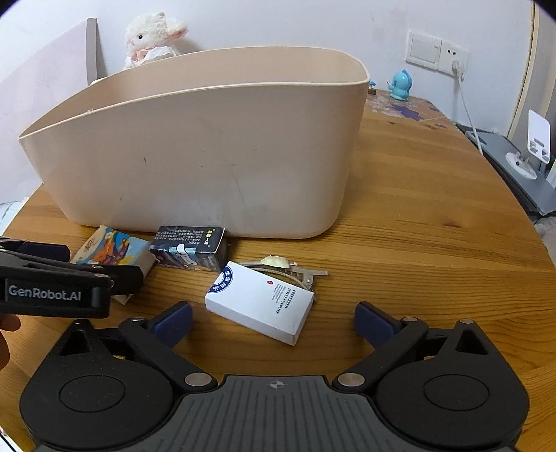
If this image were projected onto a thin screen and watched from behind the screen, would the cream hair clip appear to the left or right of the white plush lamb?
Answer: left
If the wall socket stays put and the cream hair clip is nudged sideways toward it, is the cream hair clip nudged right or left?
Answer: right
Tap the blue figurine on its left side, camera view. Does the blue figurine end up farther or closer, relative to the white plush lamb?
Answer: farther
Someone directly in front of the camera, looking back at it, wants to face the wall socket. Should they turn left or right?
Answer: left
